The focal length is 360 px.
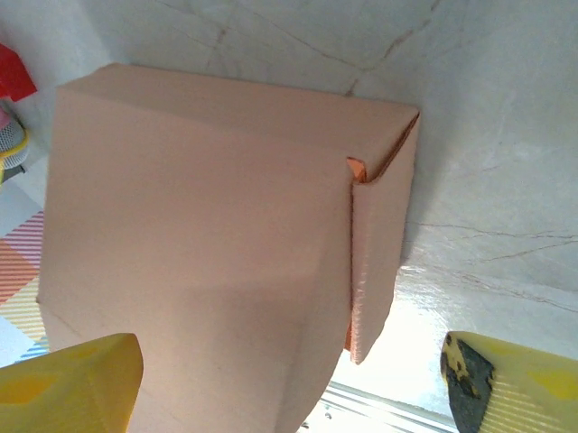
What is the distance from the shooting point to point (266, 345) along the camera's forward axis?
0.371 feet

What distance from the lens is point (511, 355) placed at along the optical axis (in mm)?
74

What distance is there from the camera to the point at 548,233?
0.373 ft

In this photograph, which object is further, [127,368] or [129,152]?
[129,152]

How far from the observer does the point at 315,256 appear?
0.317 feet

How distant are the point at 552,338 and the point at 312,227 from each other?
0.403 feet

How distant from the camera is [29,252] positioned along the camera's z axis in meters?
0.64

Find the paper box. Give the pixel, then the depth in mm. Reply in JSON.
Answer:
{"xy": [199, 225], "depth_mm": 117}

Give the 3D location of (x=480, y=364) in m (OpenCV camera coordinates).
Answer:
(0.042, 0.032, 0.076)

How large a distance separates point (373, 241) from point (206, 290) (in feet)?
0.19

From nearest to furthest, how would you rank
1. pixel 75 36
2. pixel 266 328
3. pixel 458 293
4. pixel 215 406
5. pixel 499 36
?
pixel 499 36
pixel 266 328
pixel 215 406
pixel 458 293
pixel 75 36

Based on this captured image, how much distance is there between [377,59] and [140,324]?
0.442 ft

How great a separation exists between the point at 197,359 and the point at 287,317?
5.0cm

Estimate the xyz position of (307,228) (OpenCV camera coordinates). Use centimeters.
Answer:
(0.6, 0.3, 9.6)

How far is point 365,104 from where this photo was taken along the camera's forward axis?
0.11 meters

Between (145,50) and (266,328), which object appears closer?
(266,328)

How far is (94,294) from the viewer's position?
162 mm

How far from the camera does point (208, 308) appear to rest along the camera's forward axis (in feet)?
0.40
